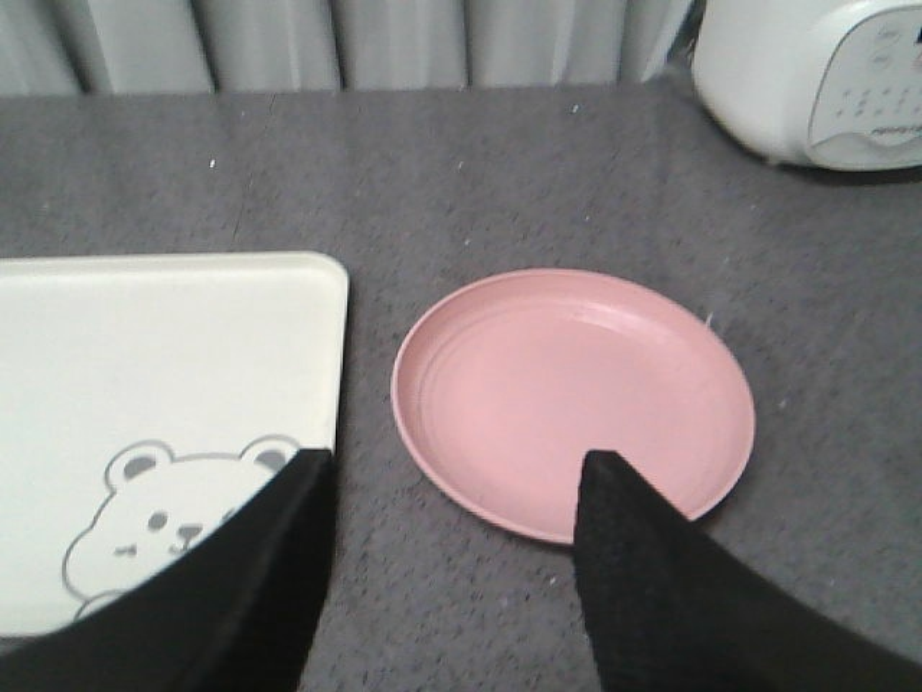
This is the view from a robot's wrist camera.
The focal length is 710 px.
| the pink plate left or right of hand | Right. |
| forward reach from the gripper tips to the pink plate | 29.4 centimetres. |
